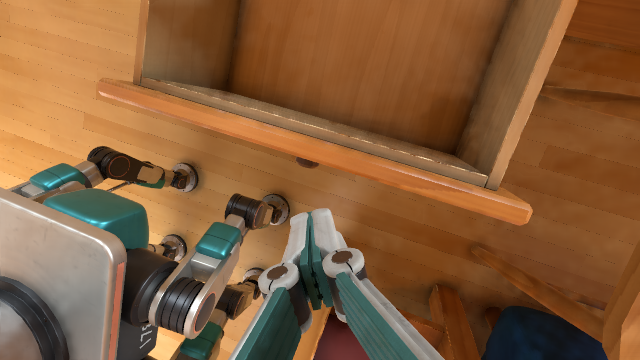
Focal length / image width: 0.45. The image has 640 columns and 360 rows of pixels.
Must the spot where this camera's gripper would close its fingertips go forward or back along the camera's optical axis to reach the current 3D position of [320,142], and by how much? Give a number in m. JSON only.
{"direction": "forward", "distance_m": 0.104}

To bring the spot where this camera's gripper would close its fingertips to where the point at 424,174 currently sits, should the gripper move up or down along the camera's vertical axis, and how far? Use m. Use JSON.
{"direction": "up", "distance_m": 0.039}

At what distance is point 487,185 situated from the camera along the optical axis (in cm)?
26.1

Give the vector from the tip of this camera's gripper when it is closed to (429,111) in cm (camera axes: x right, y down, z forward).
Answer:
(15.5, -13.0, 24.9)

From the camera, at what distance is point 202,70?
1.376 ft

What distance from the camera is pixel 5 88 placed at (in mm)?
1113

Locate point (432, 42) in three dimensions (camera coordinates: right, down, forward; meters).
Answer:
(0.151, -0.184, 0.401)

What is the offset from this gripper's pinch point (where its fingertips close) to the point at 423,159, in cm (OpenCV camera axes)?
(9.6, -5.3, 10.1)

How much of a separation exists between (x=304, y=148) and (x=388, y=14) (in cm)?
26.2

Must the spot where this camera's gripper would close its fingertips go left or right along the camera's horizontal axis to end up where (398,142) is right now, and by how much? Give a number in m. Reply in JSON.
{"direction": "right", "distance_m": 0.102}

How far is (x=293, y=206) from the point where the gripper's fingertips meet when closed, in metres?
0.746

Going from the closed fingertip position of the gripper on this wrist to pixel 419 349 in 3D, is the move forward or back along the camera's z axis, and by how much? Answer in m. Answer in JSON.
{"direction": "back", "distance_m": 0.095}

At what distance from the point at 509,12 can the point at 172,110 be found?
412 millimetres

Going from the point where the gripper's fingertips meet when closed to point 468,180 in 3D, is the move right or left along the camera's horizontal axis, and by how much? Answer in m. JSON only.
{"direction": "right", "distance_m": 0.134}

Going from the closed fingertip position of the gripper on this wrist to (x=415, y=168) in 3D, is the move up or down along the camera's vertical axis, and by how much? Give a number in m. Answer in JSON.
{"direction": "up", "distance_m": 0.044}

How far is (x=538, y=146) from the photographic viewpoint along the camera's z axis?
71.9cm

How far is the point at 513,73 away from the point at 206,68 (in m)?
0.377

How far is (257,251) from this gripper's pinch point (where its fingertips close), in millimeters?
849

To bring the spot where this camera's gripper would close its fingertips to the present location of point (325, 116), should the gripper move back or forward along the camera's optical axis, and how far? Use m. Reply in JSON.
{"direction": "forward", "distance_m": 0.286}

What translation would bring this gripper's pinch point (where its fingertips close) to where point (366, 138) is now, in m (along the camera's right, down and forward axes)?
(0.051, -0.077, 0.140)
